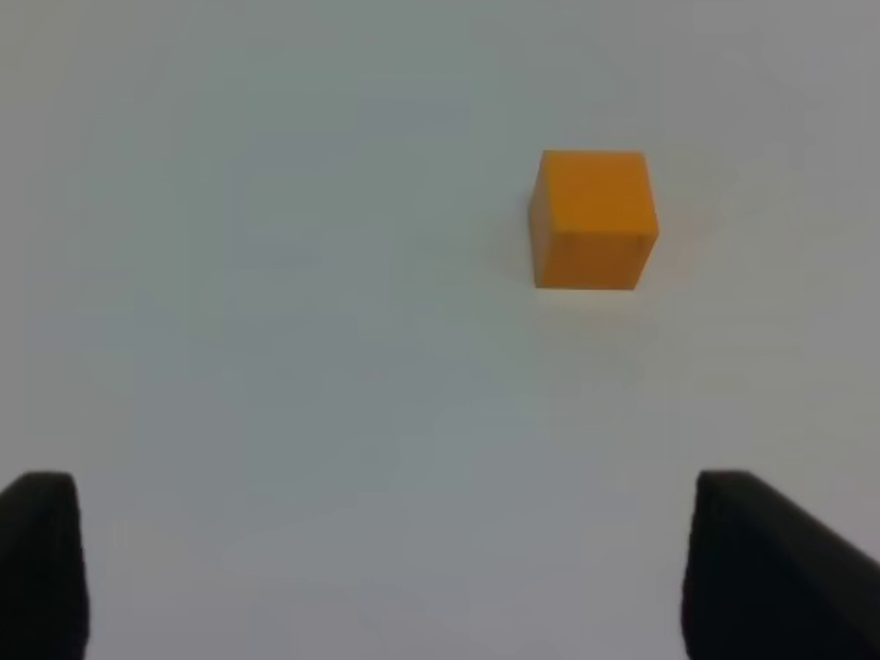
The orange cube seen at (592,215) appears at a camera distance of 37 cm.
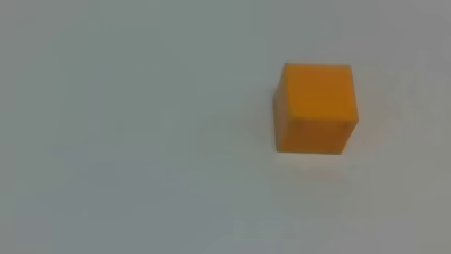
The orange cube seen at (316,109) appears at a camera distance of 37 cm.
